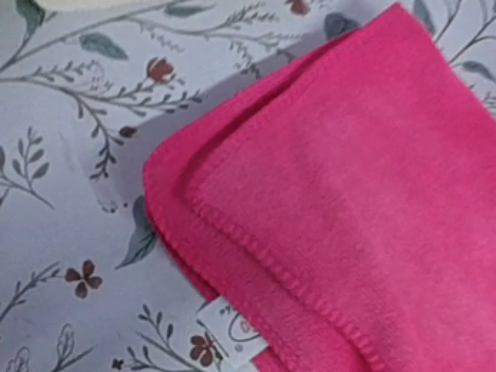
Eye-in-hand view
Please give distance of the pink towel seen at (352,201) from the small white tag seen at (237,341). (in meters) Approximately 0.070m.
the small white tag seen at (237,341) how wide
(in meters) Approximately 0.013m.
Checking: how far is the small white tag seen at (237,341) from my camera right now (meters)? Approximately 0.169m.
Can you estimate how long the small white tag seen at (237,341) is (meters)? Approximately 0.025m.
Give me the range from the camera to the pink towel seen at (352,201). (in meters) Approximately 0.194m.
